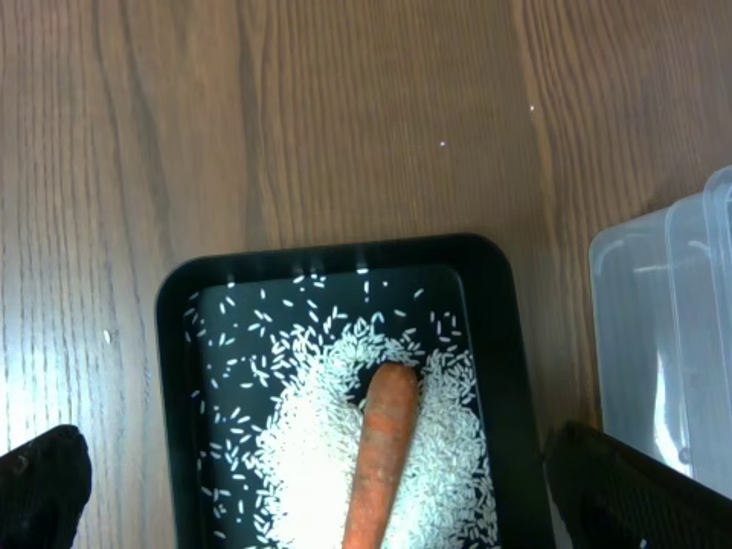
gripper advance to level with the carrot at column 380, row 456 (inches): 5
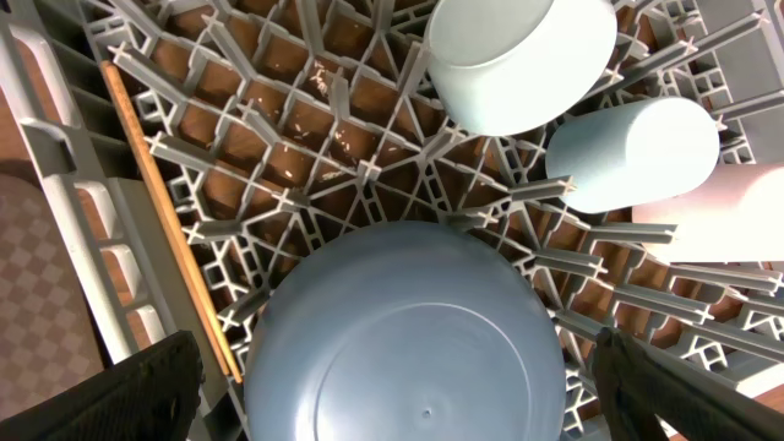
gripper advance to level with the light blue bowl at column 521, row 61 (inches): 6
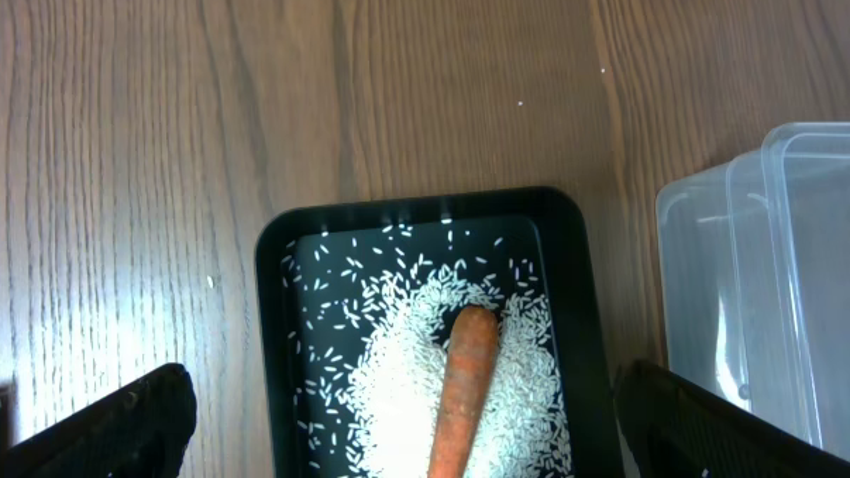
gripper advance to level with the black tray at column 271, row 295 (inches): 5
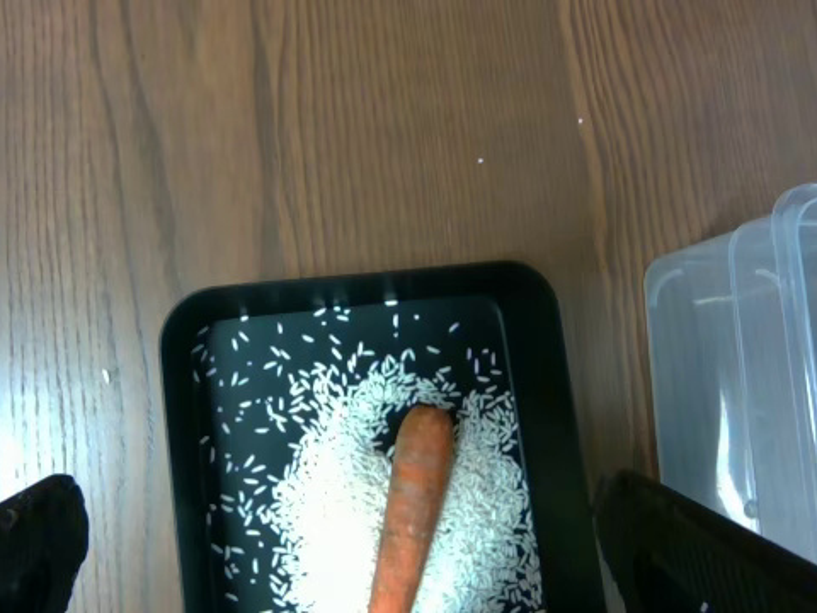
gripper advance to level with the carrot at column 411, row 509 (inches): 5
